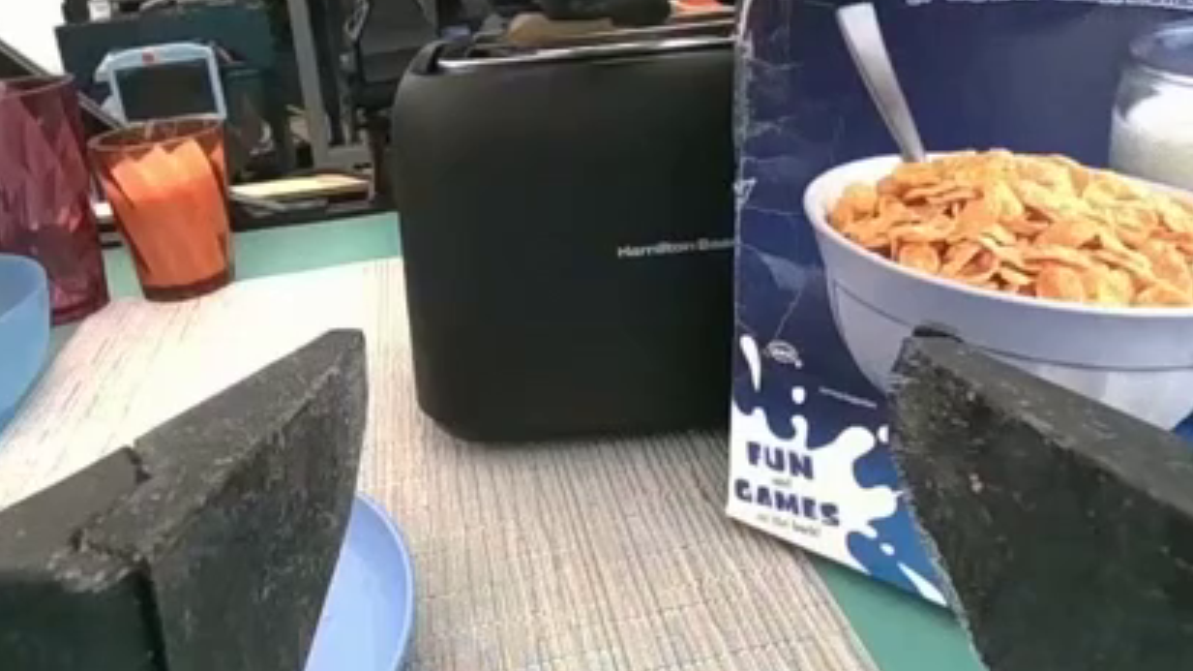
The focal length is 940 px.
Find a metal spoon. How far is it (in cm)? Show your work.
Location: (857, 18)
Edge pixels: (852, 6), (909, 162)
Size in pixels = √((909 - 852)² + (162 - 6)²) = 166 px
True size ≈ 5.4 cm
Distance from the camera = focal length × true size / size in pixels = 940 × 5.4 / 166 = 30.6 cm
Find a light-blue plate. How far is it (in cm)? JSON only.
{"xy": [355, 660], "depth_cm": 30.8}
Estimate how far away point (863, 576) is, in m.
0.332
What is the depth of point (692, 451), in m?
0.416
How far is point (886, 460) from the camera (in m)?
0.317
